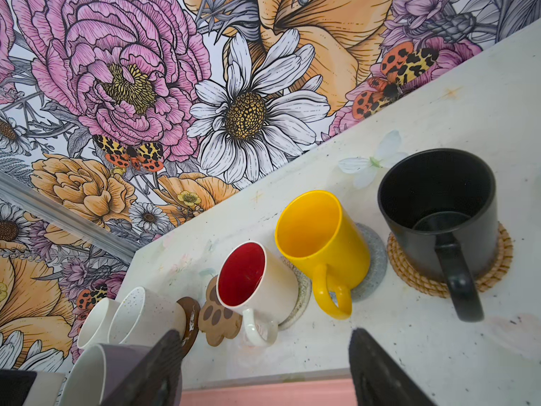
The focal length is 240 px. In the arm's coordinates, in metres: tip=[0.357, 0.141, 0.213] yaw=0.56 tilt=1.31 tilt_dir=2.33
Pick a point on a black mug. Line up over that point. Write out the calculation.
Black mug: at (440, 186)
Where the gripper would land: (400, 405)
Error right in the picture ≈ 0.109 m
Error up in the picture ≈ 0.145 m
Picture right, in the arm's axes = (cos(yaw), sin(yaw)) = (cos(0.56), sin(0.56)) = (0.847, 0.531)
Picture up, in the arm's axes = (-sin(yaw), cos(yaw)) = (-0.531, 0.847)
Move = error right × picture right + error up × picture up = 0.109 × (0.847, 0.531) + 0.145 × (-0.531, 0.847) = (0.015, 0.181) m
Target = tip + move = (0.357, 0.141) + (0.015, 0.181) = (0.372, 0.322) m
Distance to move = √(0.015² + 0.181²) = 0.182 m
Already lined up (within 0.02 m)? 0.182 ≥ 0.02, so no
